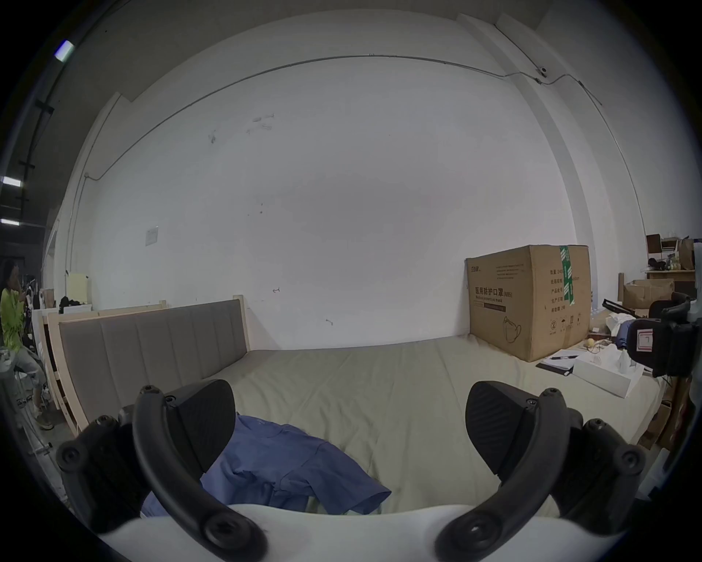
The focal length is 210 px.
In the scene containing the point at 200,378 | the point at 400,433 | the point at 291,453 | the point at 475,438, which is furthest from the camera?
the point at 200,378

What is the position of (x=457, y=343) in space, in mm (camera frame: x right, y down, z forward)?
(606, 353, 1054)

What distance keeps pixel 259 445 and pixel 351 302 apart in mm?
962

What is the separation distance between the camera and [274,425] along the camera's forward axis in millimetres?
468

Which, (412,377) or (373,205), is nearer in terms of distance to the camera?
(412,377)

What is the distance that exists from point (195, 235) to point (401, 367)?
66.94 inches

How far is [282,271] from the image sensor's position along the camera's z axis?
1.291 m

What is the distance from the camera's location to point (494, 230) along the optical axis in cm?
121.7

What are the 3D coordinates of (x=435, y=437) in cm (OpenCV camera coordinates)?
(20.3, 37.8, 38.4)

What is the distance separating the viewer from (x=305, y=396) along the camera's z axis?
0.659 metres

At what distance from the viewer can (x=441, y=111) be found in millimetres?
1226

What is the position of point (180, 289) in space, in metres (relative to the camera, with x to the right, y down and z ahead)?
(-1.398, 0.066, 1.321)

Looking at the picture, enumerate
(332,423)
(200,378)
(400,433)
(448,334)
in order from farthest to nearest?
1. (448,334)
2. (200,378)
3. (332,423)
4. (400,433)

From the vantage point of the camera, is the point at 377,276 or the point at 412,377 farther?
the point at 377,276

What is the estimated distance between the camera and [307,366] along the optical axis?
0.970 metres

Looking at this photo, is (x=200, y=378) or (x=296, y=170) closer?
(x=200, y=378)

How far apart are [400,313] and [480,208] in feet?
3.073

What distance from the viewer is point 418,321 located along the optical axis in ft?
4.104

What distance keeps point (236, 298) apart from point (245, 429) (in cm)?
101.7

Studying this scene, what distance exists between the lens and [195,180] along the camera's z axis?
1332 mm

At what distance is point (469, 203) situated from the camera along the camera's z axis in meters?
1.227

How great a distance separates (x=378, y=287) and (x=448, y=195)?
795 mm

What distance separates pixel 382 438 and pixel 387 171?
4.656ft
